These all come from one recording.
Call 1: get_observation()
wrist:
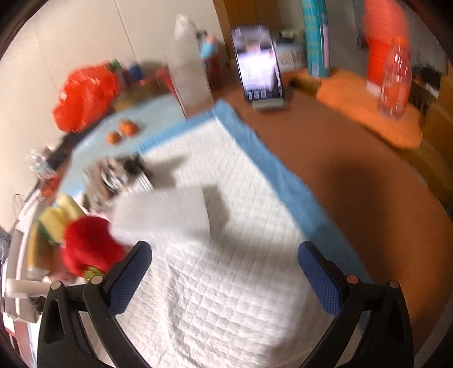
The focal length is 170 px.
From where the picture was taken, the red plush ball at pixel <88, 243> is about 10.8 cm away.
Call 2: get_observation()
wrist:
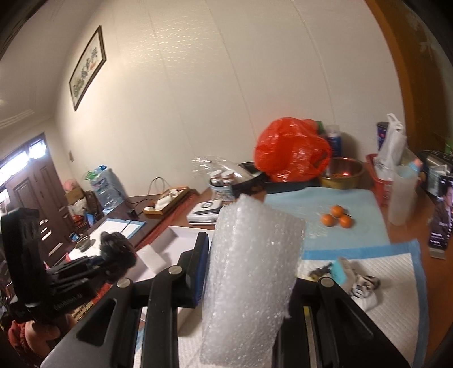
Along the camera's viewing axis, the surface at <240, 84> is 69.8 cm out.
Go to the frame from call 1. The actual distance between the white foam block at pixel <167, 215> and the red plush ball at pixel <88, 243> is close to 7.8 cm.
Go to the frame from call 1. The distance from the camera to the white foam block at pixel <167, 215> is 14.6 cm.
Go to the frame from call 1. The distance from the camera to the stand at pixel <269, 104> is 26.6 cm.
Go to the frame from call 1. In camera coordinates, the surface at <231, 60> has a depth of 60.5 cm.
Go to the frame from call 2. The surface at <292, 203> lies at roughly 54.2 cm from the camera.
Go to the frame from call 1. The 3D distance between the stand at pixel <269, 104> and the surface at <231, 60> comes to 54.2 cm.
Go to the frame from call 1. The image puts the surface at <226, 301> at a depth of 11.6 cm.
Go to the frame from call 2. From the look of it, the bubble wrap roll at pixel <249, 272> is 6.1 cm from the camera.
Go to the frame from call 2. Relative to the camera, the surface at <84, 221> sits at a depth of 213.3 cm.
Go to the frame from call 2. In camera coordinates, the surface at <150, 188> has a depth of 137.0 cm.
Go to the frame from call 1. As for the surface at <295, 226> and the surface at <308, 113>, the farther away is the surface at <308, 113>.
